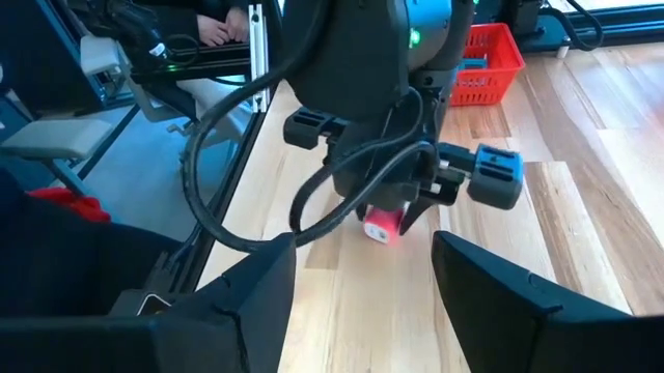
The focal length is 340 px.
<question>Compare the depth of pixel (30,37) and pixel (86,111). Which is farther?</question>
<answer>pixel (86,111)</answer>
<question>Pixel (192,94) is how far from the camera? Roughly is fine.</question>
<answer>119 cm</answer>
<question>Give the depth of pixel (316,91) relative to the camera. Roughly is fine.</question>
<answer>15 cm</answer>
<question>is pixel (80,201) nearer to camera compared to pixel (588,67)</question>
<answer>nope</answer>
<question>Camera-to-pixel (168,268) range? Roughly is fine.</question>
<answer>30 cm</answer>
